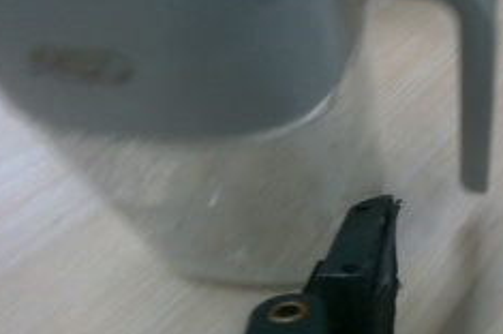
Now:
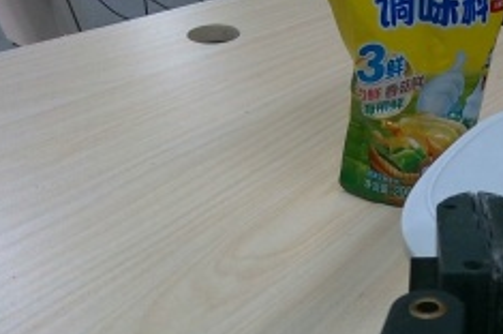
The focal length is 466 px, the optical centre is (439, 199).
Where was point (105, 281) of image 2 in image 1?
out of view
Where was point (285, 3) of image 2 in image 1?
out of view
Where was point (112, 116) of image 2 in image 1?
out of view
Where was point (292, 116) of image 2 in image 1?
out of view
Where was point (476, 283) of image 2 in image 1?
on the gripper
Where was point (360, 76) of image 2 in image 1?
out of view
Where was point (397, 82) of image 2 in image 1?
out of view
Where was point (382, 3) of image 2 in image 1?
out of view
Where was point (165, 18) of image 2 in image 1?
out of view
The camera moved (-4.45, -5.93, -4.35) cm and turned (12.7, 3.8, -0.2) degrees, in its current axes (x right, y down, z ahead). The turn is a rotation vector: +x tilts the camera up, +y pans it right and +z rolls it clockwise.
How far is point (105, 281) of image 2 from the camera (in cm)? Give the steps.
Same point in image 1: out of view, so can't triangulate
Estimated depth ≈ 23.2 cm
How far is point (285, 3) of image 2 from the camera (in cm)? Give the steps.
Same point in image 1: out of view, so can't triangulate
Estimated depth ≈ 54.8 cm
